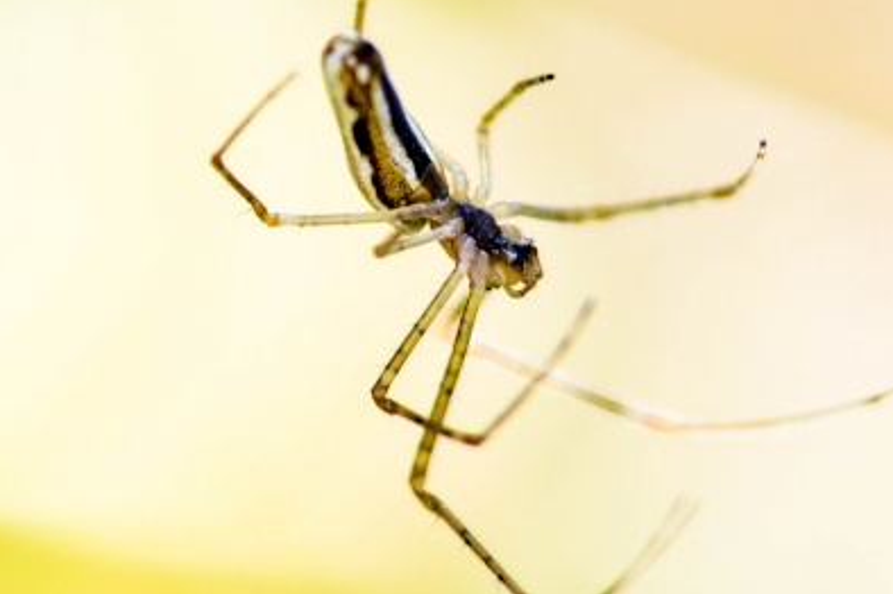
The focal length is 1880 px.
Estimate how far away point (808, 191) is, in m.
0.050
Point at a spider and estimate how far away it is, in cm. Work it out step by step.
Pixel: (477, 264)
Opposite edges: (334, 39), (647, 563)
Apparent size = sqrt((647 - 334)^2 + (563 - 39)^2) = 610 px
Actual size ≈ 1.1 cm
Distance from the camera = focal length * actual size / apparent size = 1880 * 1.1 / 610 = 3.4 cm
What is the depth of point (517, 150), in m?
0.052
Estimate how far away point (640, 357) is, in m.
0.050
